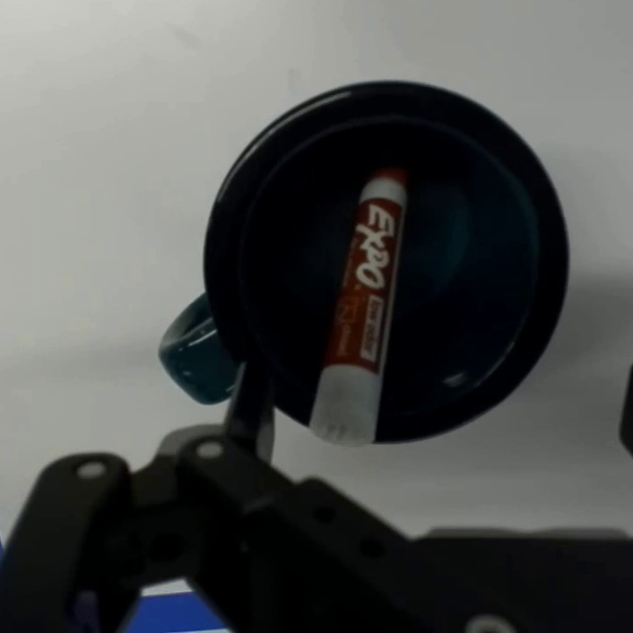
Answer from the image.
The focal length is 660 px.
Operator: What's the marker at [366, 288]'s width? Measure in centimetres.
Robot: ~1.6 centimetres
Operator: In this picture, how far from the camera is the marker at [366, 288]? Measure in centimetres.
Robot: ~19.5 centimetres
